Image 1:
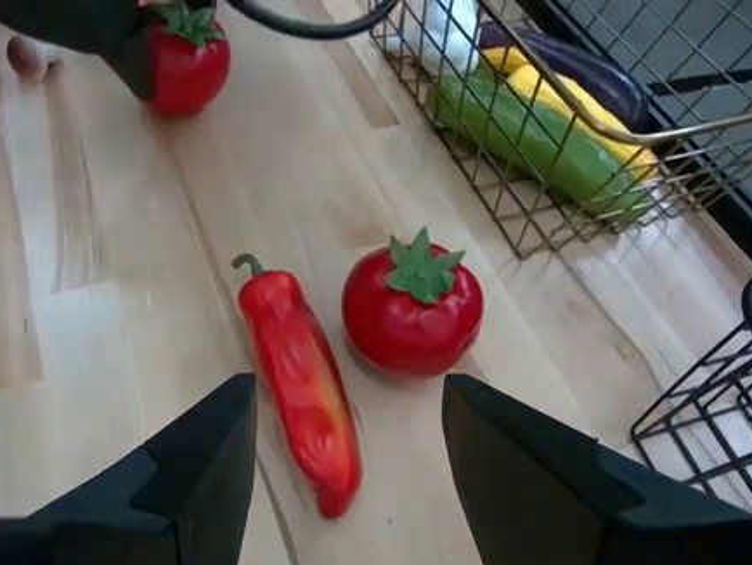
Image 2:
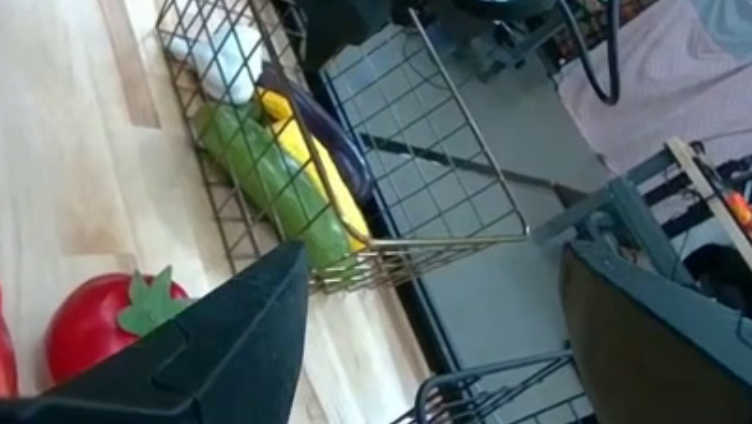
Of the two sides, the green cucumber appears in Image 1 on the right.
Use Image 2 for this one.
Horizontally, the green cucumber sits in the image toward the left.
